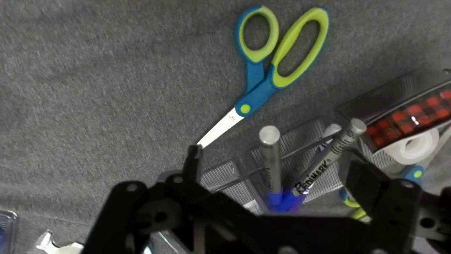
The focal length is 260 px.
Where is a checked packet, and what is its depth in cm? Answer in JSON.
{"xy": [409, 123], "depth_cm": 21.5}
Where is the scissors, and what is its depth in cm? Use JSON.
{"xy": [260, 92], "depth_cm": 26.3}
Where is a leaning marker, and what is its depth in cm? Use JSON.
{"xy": [326, 157], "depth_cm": 24.3}
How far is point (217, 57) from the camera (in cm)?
25.4
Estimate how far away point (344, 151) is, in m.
0.158
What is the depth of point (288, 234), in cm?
8.0
